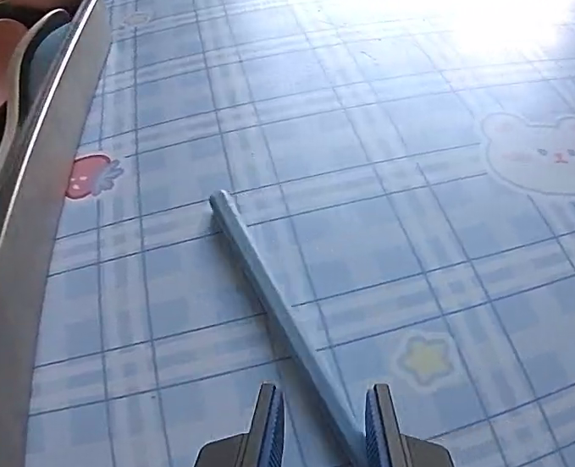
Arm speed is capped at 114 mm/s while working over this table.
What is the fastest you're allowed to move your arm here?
114 mm/s
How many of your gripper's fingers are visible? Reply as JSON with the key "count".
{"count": 2}
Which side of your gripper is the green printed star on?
The star is yellow, and it's on the right.
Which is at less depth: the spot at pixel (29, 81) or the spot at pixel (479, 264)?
the spot at pixel (479, 264)
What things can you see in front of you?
I can see a thin light-blue stick on a blue plaid surface, the edge of a grey container holding some items, and the dark tips of my gripper.
